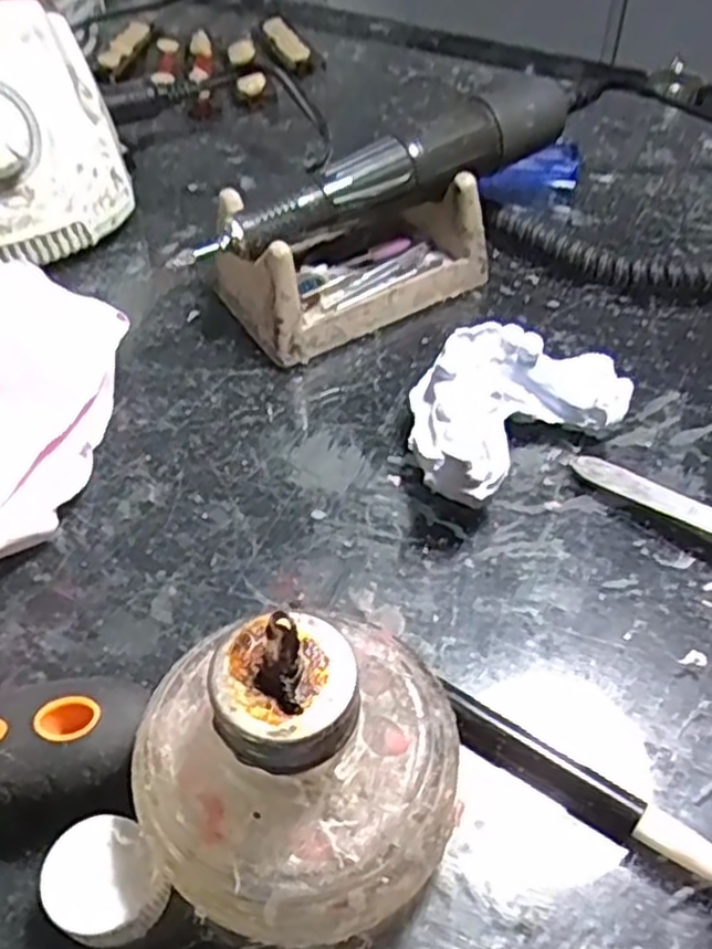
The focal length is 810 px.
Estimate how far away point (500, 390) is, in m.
0.258
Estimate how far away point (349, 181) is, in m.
0.292
